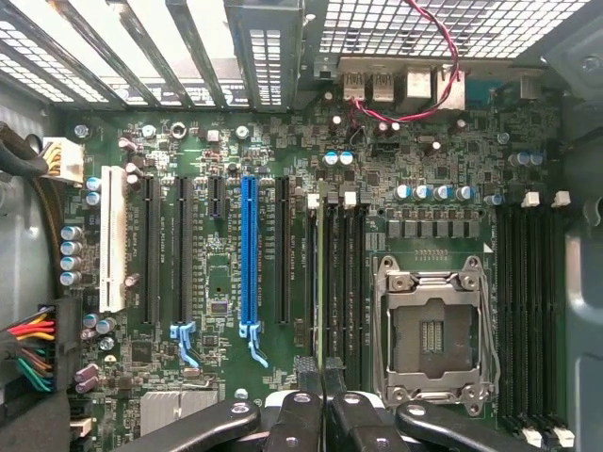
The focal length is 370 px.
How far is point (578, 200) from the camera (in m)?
0.234
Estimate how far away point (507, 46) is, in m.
0.194
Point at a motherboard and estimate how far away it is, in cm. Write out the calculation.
Location: (252, 242)
Edge pixels: (63, 281), (560, 255)
Size in the image = √((560 − 63)² + (281 − 255)²) = 498 px
True size ≈ 31.4 cm
Depth = focal length × true size ÷ size in the image = 370 × 31.4 ÷ 498 = 23.3 cm
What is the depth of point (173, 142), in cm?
23.3
